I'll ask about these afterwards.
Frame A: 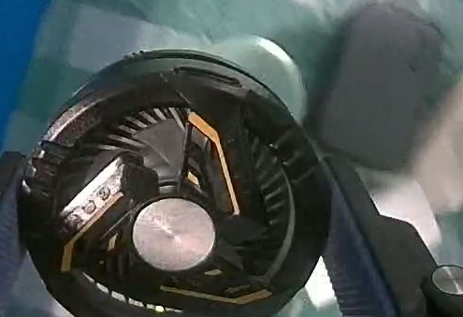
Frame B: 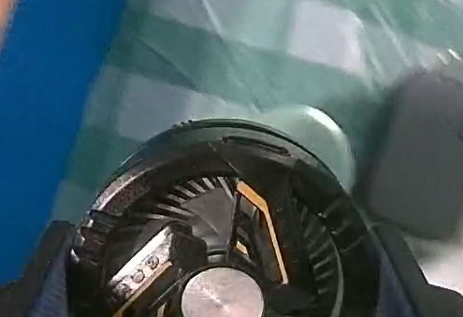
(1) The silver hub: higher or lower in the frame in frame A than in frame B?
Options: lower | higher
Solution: higher
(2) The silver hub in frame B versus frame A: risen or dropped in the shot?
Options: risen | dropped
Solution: dropped
